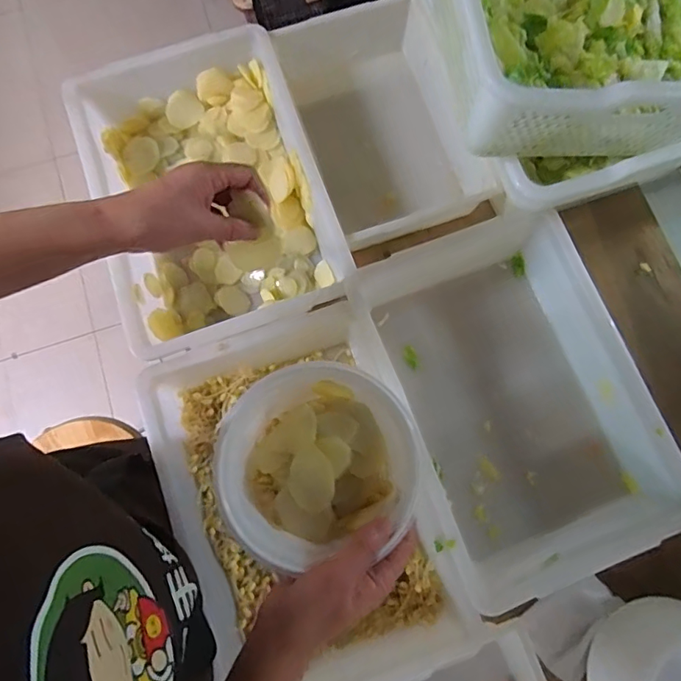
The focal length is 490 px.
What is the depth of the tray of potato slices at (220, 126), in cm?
63.5
